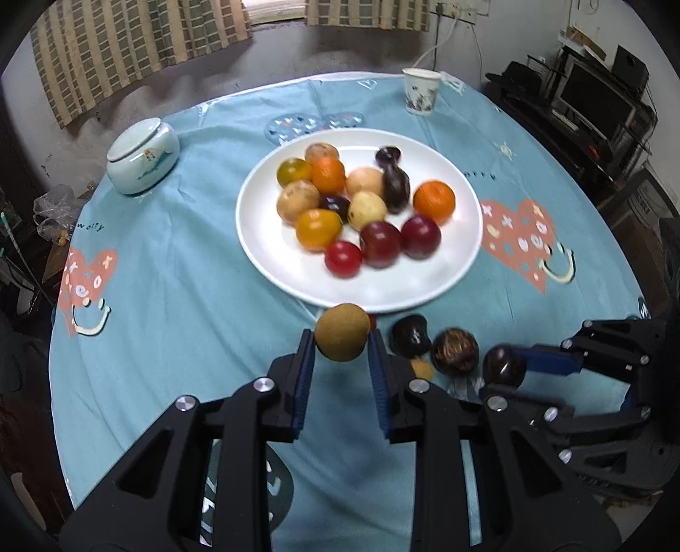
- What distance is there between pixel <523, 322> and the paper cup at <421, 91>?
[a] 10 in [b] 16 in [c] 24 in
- b
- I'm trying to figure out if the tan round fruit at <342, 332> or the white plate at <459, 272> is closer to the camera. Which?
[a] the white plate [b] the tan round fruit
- b
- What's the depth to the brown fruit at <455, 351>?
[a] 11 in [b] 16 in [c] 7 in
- c
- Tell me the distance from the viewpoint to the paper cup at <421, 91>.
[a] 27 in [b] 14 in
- b
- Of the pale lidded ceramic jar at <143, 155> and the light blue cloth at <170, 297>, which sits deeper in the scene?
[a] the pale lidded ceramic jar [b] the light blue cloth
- a
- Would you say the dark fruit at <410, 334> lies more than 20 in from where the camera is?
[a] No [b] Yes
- a
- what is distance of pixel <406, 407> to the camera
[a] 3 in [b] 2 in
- a
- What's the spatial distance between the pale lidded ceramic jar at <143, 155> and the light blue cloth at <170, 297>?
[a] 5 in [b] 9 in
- b
